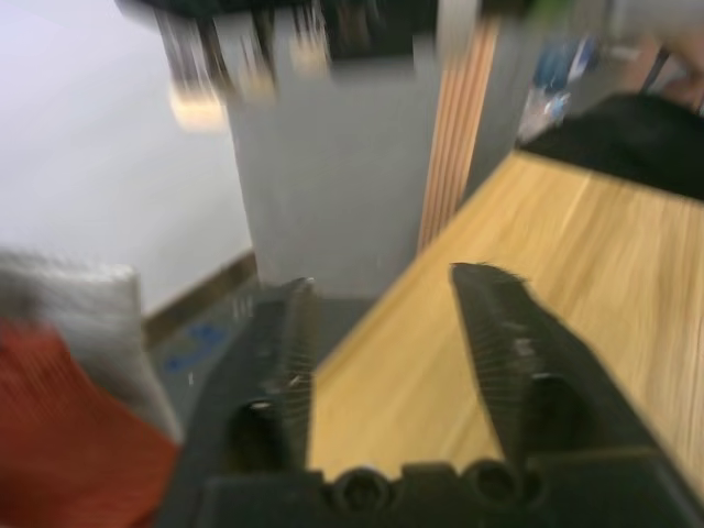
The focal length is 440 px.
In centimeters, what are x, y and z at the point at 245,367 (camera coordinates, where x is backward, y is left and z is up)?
(-7.1, 1.8, -1.8)

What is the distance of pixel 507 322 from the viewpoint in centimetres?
7.7

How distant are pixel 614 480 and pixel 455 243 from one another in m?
0.350

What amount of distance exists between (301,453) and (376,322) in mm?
259

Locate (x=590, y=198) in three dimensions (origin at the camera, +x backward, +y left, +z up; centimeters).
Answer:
(-45.2, -24.6, 6.6)

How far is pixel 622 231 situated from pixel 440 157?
7.61 inches

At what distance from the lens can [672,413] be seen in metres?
0.277

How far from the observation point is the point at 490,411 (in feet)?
0.267

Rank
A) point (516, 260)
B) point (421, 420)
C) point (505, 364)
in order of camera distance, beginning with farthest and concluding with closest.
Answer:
point (516, 260), point (421, 420), point (505, 364)

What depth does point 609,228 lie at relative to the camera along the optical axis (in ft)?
1.368

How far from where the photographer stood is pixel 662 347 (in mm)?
320

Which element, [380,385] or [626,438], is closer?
[626,438]

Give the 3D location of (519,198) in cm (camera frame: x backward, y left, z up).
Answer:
(-44.8, -17.0, 6.5)

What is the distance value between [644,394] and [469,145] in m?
0.275

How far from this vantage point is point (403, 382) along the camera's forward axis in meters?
0.297

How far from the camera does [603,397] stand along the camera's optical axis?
2.61 inches

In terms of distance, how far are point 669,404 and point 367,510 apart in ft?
1.026

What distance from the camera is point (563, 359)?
70 mm

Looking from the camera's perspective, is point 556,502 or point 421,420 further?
point 421,420

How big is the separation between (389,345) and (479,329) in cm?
23.6

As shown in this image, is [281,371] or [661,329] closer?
[281,371]

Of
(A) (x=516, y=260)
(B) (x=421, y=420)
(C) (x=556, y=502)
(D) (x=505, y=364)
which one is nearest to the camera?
(C) (x=556, y=502)

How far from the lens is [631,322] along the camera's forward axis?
0.338 metres
